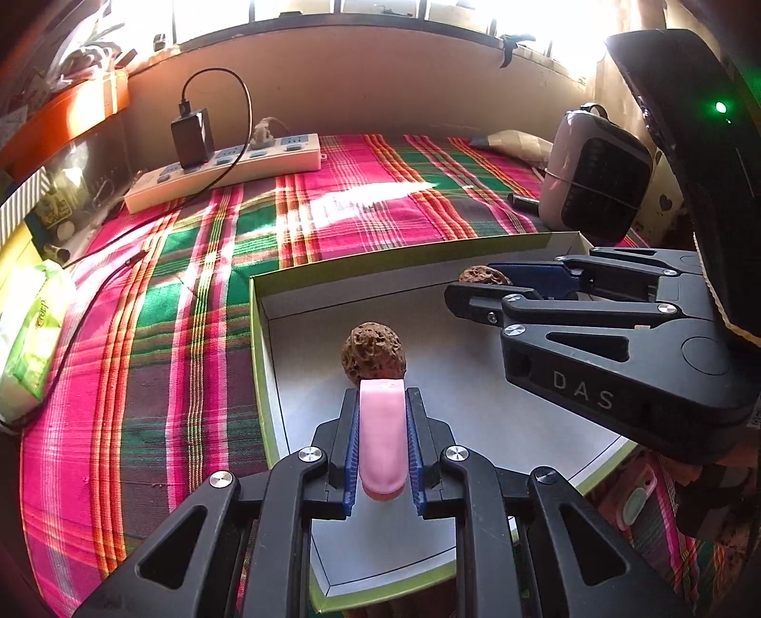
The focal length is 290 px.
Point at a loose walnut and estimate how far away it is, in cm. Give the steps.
Location: (374, 354)
Opposite edges: (341, 356), (402, 347)
Size in pixels = √((402 − 341)² + (356 − 347)²) = 62 px
Physical size ≈ 2.7 cm
Distance = focal length × physical size ÷ size in pixels = 290 × 2.7 ÷ 62 = 12.6 cm
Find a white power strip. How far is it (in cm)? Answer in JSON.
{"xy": [220, 165], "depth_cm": 25.4}
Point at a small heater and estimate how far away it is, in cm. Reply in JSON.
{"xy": [597, 178], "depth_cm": 18.6}
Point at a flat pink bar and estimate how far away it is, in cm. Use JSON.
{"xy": [382, 438], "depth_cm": 10.0}
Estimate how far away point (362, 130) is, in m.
0.429
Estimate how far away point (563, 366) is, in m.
0.066
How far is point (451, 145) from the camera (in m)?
0.392
